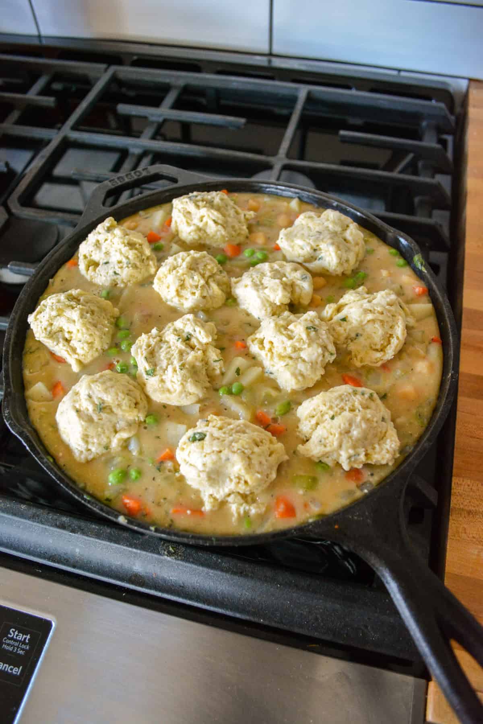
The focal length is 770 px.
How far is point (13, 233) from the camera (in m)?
0.66
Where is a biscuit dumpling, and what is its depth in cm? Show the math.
Location: (228, 461)
Opposite edges: (176, 455), (287, 458)
Size in the image = sqrt((287 - 176)**2 + (458 - 455)**2) = 111 px
True size ~ 6.7 cm
Depth = focal length * true size / size in the image = 770 * 6.7 / 111 = 46.5 cm
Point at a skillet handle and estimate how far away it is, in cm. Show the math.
Location: (133, 182)
Opposite edges: (87, 202), (207, 177)
Size in the image = sqrt((207 - 87)**2 + (202 - 177)**2) = 123 px
True size ~ 9.8 cm
Depth = focal length * true size / size in the image = 770 * 9.8 / 123 = 61.3 cm
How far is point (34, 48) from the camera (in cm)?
82.5
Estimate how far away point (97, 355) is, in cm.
53.5
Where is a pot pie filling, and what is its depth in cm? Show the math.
Location: (232, 363)
Opposite edges: (26, 380), (440, 345)
Size in the image = sqrt((440 - 26)**2 + (380 - 345)**2) = 415 px
True size ~ 28.0 cm
Depth = focal length * true size / size in the image = 770 * 28.0 / 415 = 52.0 cm
